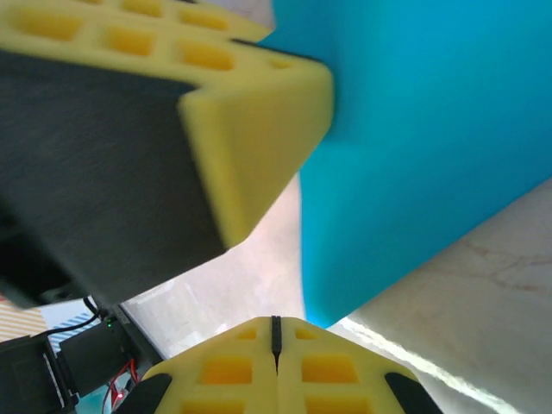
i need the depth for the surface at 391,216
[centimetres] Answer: 7.7 centimetres from the camera.
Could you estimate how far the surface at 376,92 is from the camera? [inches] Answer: 2.7 inches, roughly.
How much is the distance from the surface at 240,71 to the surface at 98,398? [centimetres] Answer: ~40.7 centimetres
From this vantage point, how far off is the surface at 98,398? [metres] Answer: Estimated at 0.350 metres.
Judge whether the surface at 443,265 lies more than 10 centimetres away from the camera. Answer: nope
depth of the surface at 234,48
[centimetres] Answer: It's roughly 6.2 centimetres from the lens.
